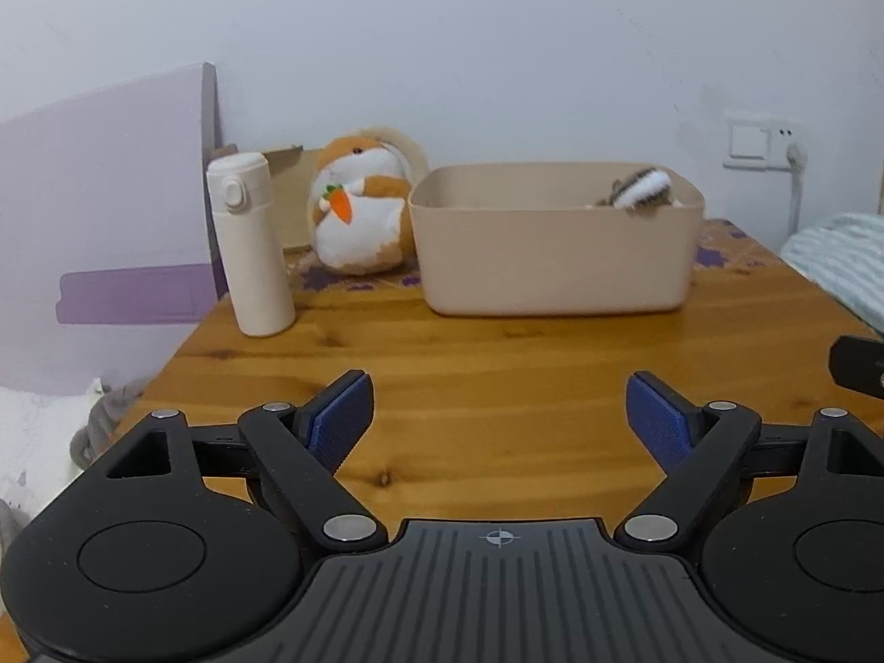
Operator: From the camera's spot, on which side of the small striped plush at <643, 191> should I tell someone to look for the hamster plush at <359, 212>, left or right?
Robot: Left.
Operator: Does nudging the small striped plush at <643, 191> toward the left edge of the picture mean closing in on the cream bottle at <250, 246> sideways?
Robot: Yes.
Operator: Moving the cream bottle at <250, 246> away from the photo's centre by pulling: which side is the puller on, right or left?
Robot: Left.
